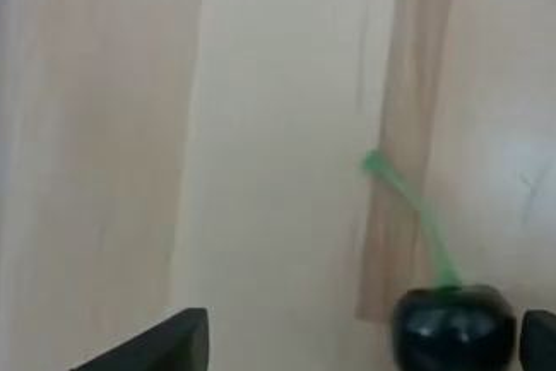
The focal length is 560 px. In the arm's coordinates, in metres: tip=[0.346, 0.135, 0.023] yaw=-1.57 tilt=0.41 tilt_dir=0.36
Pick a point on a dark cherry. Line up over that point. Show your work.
Dark cherry: at (452, 342)
Where the gripper would land: (372, 322)
Gap right in the image ≈ 0.016 m
Gap up in the image ≈ -0.002 m
Image right, in the arm's axes = (cos(yaw), sin(yaw)) = (cos(-1.57), sin(-1.57)) = (0.001, -1.000)
Image up, in the arm's axes = (-sin(yaw), cos(yaw)) = (1.000, 0.001)
Move = gap right × image right + gap up × image up = 0.016 × (0.001, -1.000) + (-0.002) × (1.000, 0.001) = (-0.002, -0.016) m
Goal = tip + move = (0.346, 0.135) + (-0.002, -0.016) = (0.344, 0.119) m
Length of the move = √((-0.002)² + (-0.016)²) = 0.016 m
Lined up before moving (within 0.02 m)? 0.016 < 0.02, so yes
